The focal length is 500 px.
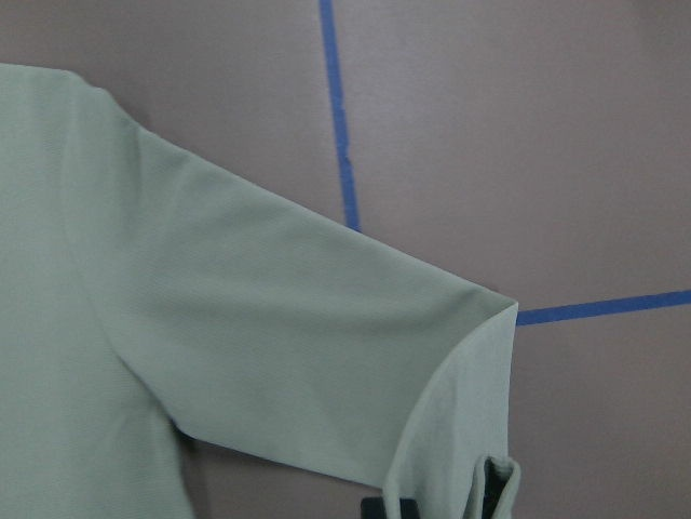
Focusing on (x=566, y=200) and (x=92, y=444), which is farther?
(x=566, y=200)

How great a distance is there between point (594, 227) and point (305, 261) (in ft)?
0.699

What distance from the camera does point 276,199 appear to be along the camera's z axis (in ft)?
1.188

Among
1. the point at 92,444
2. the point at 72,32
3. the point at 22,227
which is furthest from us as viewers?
the point at 72,32

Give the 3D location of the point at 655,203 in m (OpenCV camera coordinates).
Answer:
(0.230, -0.040, 0.371)

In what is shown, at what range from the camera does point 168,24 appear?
0.383m

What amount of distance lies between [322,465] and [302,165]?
0.209 m

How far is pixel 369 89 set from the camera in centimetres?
37.9

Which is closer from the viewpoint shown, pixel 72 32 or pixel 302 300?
pixel 302 300

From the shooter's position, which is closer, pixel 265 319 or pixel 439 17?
pixel 265 319

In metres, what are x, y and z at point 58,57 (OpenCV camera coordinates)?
(-0.218, -0.151, 0.376)

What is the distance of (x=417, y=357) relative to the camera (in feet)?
1.132

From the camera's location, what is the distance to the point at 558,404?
0.344 meters

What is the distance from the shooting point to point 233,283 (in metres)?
0.350

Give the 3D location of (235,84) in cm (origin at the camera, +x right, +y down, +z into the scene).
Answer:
(-8.4, -13.0, 37.6)

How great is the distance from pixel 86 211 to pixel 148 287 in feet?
0.230

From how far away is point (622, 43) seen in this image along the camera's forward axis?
39.2 centimetres

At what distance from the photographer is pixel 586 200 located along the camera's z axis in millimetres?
370

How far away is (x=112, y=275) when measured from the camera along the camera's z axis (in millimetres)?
341

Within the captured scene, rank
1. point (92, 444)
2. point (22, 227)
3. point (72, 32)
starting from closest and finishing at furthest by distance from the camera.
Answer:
point (92, 444) < point (22, 227) < point (72, 32)

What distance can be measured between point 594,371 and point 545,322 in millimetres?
47

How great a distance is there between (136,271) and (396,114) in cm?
22.0

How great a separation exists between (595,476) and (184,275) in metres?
0.313
